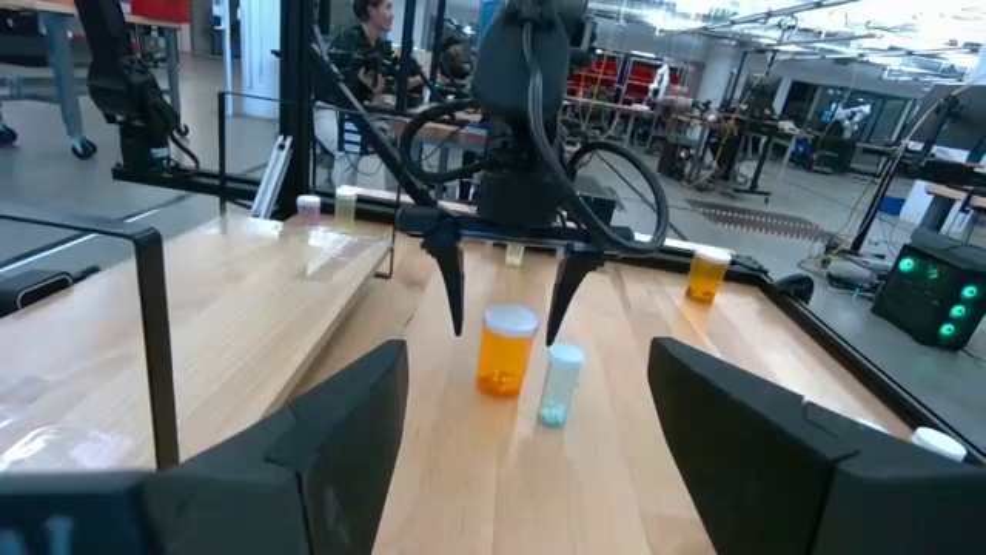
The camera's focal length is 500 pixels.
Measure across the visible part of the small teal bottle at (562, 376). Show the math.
True span ≈ 6.7 cm
Endpoints: (554, 425), (569, 343)
Span in the image = √((569 − 554)² + (425 − 343)²) = 83 px
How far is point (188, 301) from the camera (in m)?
0.380
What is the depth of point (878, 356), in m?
2.772
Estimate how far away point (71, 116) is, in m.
3.407
